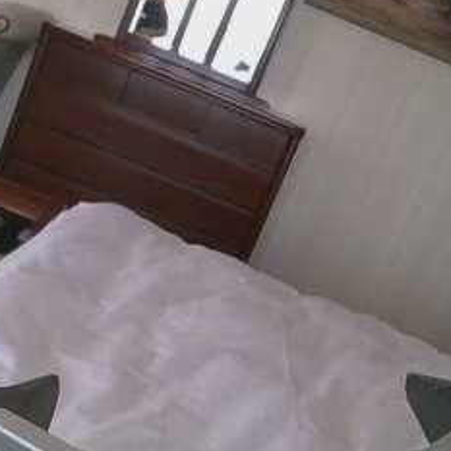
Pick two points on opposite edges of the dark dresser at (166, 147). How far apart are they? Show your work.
Real size ≈ 111.0 cm
Edge pixels: (22, 96), (278, 187)
Size in the image = √((278 − 22)² + (187 − 96)²) = 272 px
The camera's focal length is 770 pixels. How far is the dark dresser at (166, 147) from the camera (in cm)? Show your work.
Depth = focal length × real size / size in the image = 770 × 111.0 / 272 = 314.2 cm
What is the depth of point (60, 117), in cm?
313.0
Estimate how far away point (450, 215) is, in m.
3.609
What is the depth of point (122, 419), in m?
0.865
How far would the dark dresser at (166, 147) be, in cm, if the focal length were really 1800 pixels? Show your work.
Depth = focal length × real size / size in the image = 1800 × 111.0 / 272 = 734.6 cm
